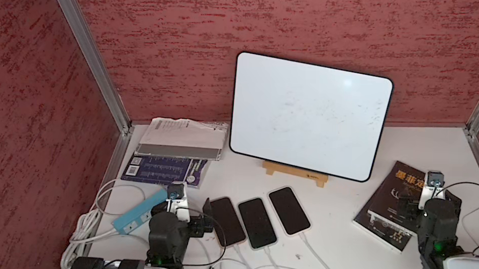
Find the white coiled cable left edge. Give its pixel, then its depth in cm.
(82, 234), 98.0 cm
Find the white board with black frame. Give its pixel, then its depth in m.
(324, 120), 0.983 m
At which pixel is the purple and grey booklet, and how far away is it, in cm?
(173, 151), 111.3 cm
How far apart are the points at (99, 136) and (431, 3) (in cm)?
101.7
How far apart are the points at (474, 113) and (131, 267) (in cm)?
115.6
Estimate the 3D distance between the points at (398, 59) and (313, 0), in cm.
31.7
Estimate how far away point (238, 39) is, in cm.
102.3
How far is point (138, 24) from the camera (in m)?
0.988
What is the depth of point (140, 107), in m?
1.226
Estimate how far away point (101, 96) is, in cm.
113.7
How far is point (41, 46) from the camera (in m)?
0.846
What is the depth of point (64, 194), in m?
0.942
